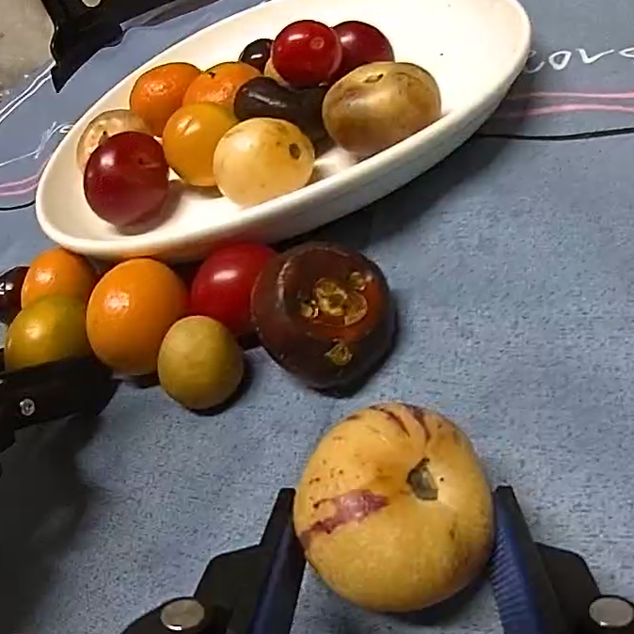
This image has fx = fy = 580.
Query: Verify: width of the dark brown round fruit at (321, 302) > 30 mm?
Result: Yep
Query: Is the white plate or the dark brown round fruit at (321, 302) the nearer one? Answer in a sentence.
Result: It's the dark brown round fruit.
